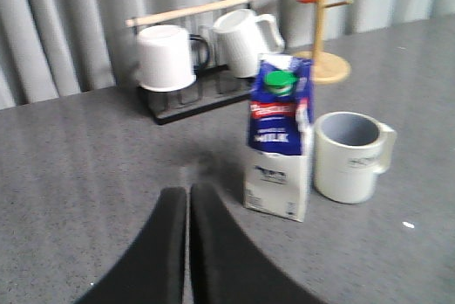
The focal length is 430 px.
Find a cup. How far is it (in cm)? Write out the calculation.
Position in the image: (349, 156)
Opposite edges: (353, 204), (355, 113)
Size in the image = √((355 - 353)² + (204 - 113)²) = 91 px
Physical size ≈ 12.2 cm
Depth = focal length × physical size / size in the image = 430 × 12.2 / 91 = 57.6 cm
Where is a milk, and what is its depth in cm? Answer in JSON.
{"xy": [279, 145], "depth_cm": 49.8}
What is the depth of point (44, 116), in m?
0.803
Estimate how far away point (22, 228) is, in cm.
57.1
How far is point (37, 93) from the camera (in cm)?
83.4
